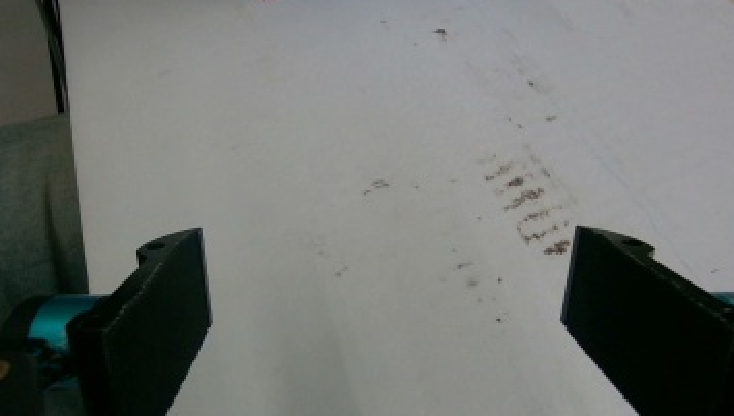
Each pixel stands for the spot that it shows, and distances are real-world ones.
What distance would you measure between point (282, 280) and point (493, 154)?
15.0cm

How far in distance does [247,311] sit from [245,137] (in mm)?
110

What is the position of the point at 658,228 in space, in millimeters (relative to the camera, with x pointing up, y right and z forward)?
(-12, 165, 265)

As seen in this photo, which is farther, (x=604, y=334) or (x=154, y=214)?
(x=154, y=214)

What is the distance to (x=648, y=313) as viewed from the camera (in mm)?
79

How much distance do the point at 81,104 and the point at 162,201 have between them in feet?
0.31

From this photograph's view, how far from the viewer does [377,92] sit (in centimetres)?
30.2

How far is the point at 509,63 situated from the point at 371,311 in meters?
0.21

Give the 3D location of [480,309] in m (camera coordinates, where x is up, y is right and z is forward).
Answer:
(-0.051, 0.057, 0.229)

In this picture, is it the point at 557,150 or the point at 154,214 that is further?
the point at 557,150

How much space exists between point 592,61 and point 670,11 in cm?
10.2

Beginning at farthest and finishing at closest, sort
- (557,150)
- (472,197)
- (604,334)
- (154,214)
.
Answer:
(557,150) > (472,197) > (154,214) > (604,334)

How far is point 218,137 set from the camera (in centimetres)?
27.1

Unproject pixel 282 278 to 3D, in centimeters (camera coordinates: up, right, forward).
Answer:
(-3.6, -4.4, 22.8)

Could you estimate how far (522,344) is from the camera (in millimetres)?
222

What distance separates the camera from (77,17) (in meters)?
0.32

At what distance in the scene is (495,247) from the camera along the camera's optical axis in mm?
249

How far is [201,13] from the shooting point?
328 millimetres

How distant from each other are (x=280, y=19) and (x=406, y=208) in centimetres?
17.9

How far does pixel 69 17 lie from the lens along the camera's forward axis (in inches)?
12.39

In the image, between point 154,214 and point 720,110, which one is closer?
point 154,214

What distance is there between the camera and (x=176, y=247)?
0.09m

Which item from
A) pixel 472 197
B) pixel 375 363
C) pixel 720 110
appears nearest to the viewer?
pixel 375 363
